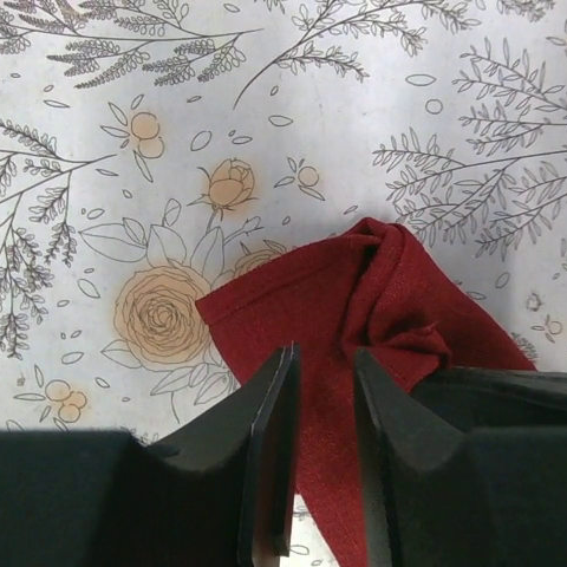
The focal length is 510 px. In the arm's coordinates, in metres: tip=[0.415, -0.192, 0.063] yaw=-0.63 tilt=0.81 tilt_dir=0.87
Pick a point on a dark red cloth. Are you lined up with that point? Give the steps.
Dark red cloth: at (354, 292)
Where the gripper would land if lowered vertically: (318, 336)
Gap right in the picture ≈ 0.013 m
Gap up in the picture ≈ 0.016 m
Picture right, in the arm's axes = (cos(yaw), sin(yaw)) = (cos(-0.63), sin(-0.63)) = (0.808, -0.589)
Picture up, in the arm's axes = (-sin(yaw), cos(yaw)) = (0.589, 0.808)
Move = gap right * picture right + gap up * picture up = 0.013 * (0.808, -0.589) + 0.016 * (0.589, 0.808) = (0.020, 0.005) m
Target = tip + move = (0.415, -0.192) + (0.020, 0.005) = (0.435, -0.187) m
Distance to move = sqrt(0.020^2 + 0.005^2) = 0.021 m
Lined up (within 0.02 m)? 0.021 >= 0.02, so no
